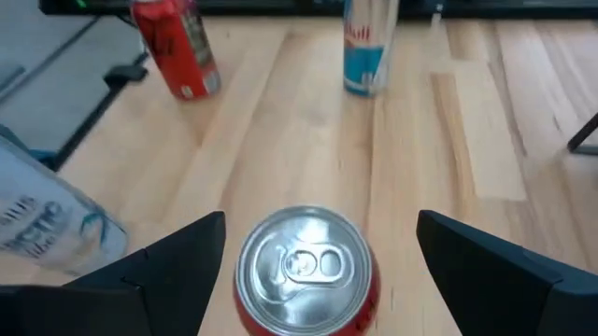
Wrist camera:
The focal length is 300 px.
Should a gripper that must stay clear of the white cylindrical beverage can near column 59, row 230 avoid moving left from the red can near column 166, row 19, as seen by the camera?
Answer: Yes
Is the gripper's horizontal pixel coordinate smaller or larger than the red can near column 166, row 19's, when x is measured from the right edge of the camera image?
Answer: Smaller
